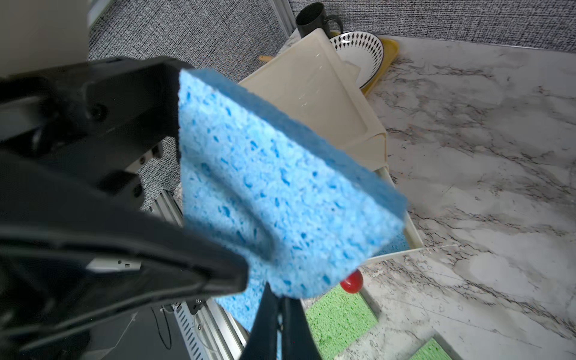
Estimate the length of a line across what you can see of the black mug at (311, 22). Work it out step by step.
Physical size: about 10.3 cm
Edges: (297, 28), (335, 15)
Apparent size = sqrt((335 - 297)^2 + (28 - 15)^2) = 40 px
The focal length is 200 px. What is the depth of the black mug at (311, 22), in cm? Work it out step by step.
Depth = focal length * physical size / apparent size = 200 * 10.3 / 40 = 51.5 cm
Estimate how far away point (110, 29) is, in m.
0.481
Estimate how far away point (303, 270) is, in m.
0.073
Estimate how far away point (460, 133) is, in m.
0.367
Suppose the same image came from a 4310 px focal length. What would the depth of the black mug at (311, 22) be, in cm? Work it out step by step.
Depth = focal length * physical size / apparent size = 4310 * 10.3 / 40 = 1109.8 cm
